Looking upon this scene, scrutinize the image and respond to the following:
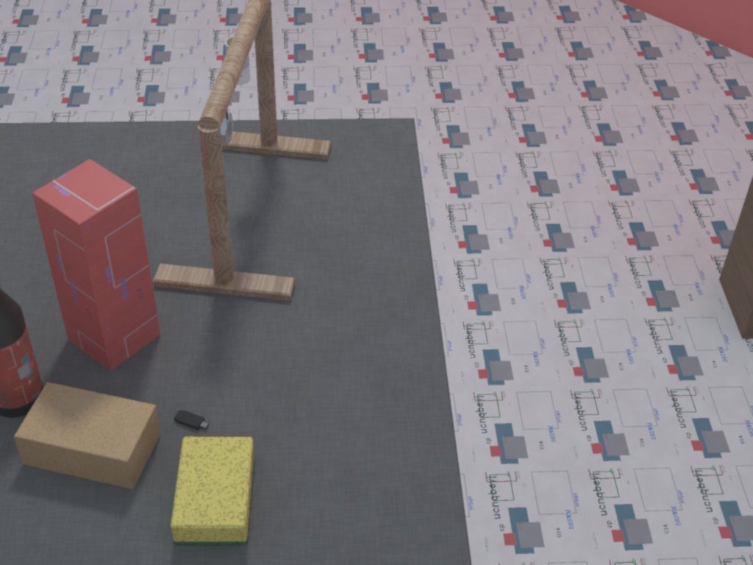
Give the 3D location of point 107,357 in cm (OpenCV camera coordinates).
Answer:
(-28.4, 8.0, 119.0)

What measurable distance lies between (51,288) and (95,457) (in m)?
0.292

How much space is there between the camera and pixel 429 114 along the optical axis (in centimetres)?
309.7

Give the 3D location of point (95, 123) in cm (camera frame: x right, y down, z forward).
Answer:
(-38.0, -21.4, 152.3)

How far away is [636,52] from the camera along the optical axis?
3.346m

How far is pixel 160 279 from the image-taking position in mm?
1292

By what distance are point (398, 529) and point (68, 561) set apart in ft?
1.010

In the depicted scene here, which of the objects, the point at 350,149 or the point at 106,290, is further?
the point at 350,149

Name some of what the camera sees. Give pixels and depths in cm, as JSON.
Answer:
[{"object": "box", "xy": [98, 262], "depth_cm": 110.8}]

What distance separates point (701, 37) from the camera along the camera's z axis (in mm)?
3414

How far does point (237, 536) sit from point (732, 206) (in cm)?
211.7

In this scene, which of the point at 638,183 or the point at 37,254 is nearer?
the point at 37,254

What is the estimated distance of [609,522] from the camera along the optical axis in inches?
84.78

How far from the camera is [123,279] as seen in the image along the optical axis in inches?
45.28

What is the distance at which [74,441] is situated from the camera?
3.546ft

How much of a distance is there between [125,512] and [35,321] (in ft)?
0.944

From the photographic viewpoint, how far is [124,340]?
47.23 inches

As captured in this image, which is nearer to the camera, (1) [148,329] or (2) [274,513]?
(2) [274,513]
